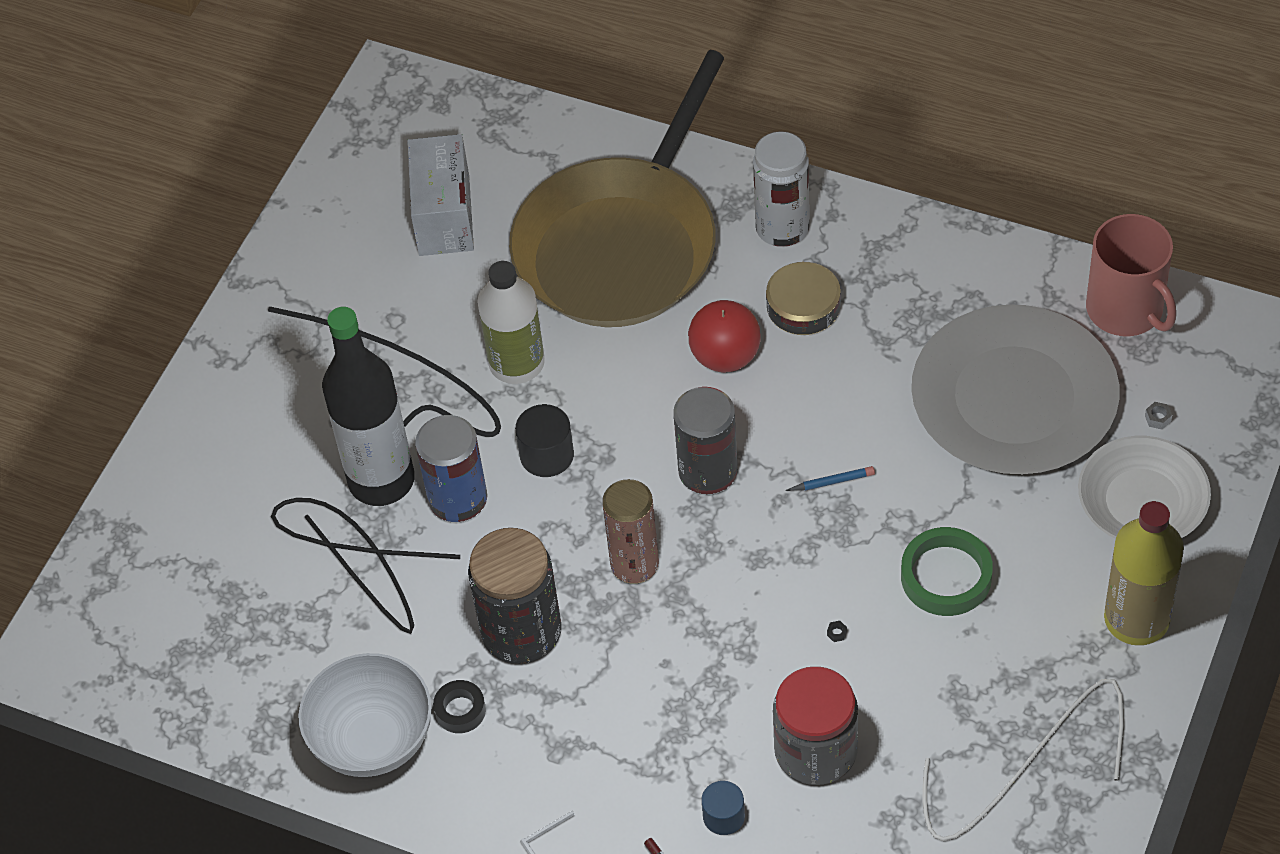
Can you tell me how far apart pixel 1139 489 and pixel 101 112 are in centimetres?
190.8

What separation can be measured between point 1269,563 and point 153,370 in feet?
6.708

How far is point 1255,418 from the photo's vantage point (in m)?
3.137

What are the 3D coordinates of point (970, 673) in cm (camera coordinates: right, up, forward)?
(34.8, -26.0, 297.9)

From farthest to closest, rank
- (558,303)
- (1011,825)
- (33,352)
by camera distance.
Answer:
(33,352), (558,303), (1011,825)

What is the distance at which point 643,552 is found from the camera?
301.3 cm

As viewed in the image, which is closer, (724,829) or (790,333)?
(724,829)

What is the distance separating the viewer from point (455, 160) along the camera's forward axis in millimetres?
3311

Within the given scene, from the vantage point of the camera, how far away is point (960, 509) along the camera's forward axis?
3.093m

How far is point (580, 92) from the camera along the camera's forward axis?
14.011ft

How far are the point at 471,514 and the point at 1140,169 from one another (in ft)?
4.740

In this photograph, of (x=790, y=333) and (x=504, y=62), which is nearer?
(x=790, y=333)

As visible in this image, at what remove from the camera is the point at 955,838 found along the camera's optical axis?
2.871 metres

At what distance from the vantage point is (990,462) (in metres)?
3.107

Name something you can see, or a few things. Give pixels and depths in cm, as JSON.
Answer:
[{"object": "plate", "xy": [1143, 480], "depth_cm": 309.6}, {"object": "nut", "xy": [836, 626], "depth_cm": 301.5}]

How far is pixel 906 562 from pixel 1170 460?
322 millimetres

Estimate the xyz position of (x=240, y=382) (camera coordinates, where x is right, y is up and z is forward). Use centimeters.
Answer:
(-45.9, 5.1, 324.6)

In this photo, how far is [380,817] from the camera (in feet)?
9.595
